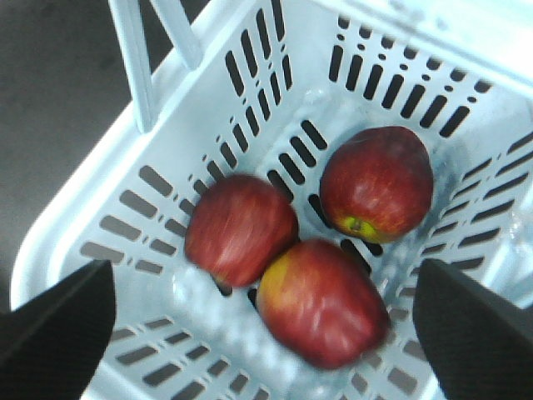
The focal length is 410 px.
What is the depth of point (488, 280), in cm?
20.4
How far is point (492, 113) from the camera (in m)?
0.275
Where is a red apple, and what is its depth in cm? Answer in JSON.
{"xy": [243, 224], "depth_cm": 27.0}
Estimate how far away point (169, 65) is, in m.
0.215
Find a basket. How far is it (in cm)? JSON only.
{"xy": [293, 75], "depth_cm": 31.2}
